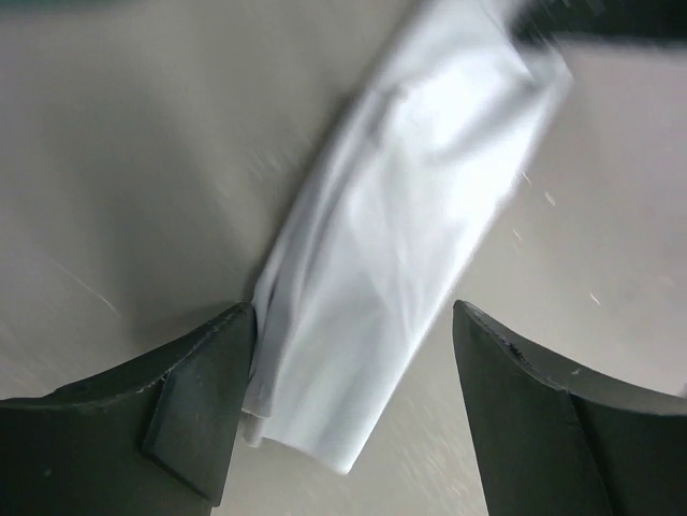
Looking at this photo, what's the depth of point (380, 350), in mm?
Approx. 180 millimetres.
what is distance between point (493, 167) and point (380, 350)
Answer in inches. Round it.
Approx. 4 inches.
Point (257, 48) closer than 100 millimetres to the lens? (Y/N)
N.
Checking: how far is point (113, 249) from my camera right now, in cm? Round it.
Approx. 13 centimetres.
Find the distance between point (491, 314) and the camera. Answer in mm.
Approx. 209 millimetres.
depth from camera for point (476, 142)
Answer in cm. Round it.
Approx. 19 centimetres.
